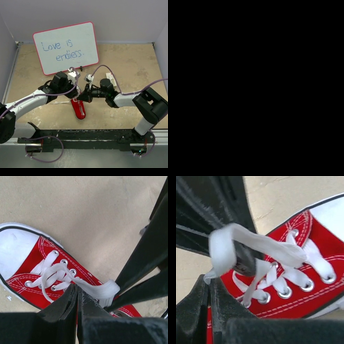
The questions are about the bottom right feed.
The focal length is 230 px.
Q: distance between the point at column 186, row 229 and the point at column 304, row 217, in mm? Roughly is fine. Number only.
120

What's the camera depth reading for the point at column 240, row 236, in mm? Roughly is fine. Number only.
110

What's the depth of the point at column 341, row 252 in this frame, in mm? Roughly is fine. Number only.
175

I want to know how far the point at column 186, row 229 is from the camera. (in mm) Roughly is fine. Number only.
111

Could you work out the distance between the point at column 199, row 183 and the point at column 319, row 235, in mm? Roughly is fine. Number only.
126

